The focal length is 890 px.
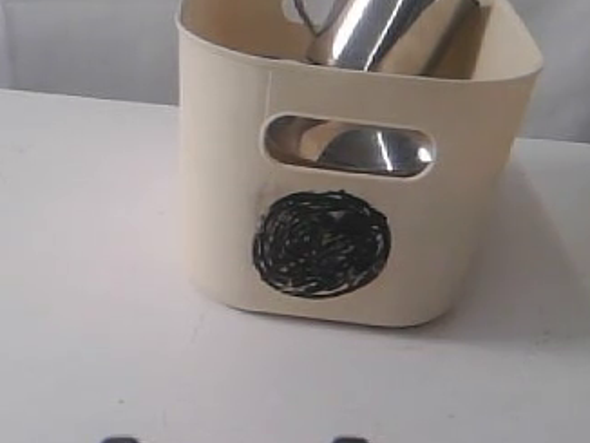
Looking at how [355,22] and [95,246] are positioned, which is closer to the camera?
[95,246]

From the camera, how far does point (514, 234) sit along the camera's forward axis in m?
0.604

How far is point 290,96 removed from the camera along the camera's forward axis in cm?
39.5

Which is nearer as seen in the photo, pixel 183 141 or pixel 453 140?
pixel 453 140

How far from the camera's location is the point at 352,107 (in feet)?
1.307

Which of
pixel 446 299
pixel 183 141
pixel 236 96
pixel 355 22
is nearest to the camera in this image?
pixel 236 96

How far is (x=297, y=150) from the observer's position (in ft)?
1.397

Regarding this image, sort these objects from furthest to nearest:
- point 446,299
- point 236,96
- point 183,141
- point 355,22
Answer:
point 355,22 → point 446,299 → point 183,141 → point 236,96

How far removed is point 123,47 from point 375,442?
46.6cm

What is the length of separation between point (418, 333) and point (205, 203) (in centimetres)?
13.5

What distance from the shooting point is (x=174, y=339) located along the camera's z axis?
44.6cm

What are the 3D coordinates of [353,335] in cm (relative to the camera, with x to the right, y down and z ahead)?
(3.1, 6.0, 47.0)

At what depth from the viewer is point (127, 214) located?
1.833 feet

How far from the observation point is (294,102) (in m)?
0.397

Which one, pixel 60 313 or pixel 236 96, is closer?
pixel 236 96

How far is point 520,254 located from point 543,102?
0.239 meters

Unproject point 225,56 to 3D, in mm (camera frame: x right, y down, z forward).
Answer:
(-31, -72, 393)

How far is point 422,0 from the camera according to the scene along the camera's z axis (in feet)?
1.749

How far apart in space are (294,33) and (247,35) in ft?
0.114

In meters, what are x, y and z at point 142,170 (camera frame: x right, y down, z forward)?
(-0.107, -0.036, 0.618)

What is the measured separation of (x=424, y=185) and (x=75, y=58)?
16.89 inches

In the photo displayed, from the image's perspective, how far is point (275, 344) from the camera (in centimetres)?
45.3

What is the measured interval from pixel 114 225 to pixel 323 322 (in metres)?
0.151
